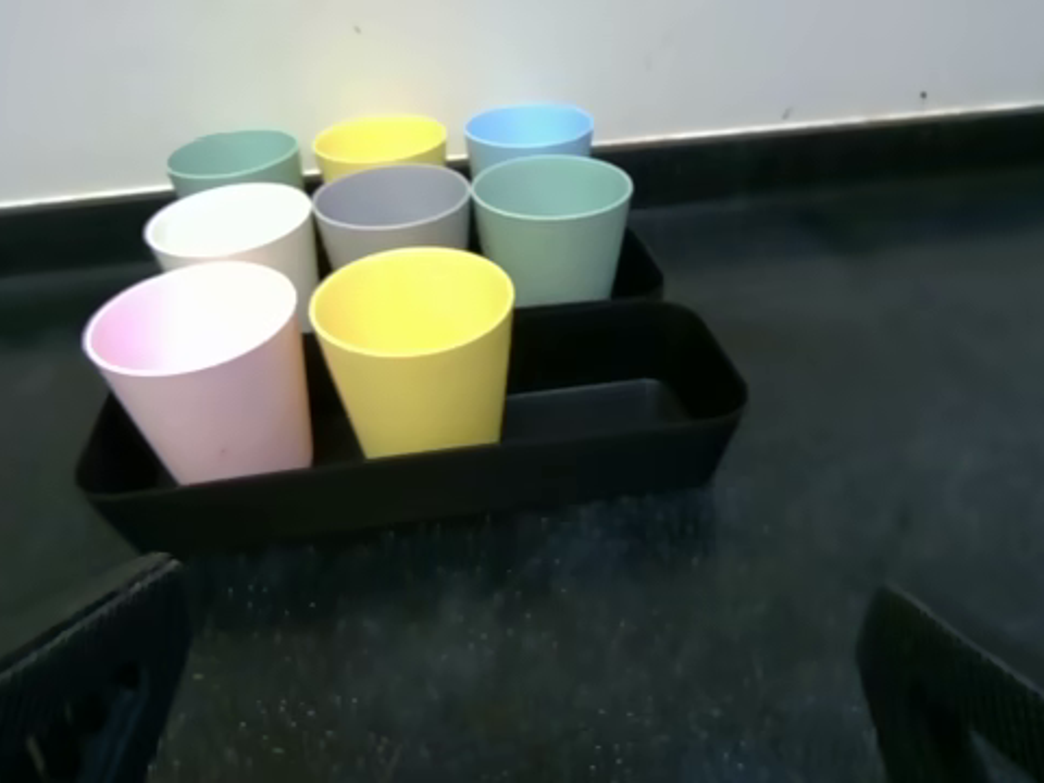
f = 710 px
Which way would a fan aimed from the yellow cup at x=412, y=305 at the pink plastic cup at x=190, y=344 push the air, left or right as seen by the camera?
left
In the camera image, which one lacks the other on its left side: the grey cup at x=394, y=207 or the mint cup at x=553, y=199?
the grey cup
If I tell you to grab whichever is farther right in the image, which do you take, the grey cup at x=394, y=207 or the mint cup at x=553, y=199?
the mint cup
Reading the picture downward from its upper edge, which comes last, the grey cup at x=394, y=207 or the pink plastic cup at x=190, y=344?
the pink plastic cup
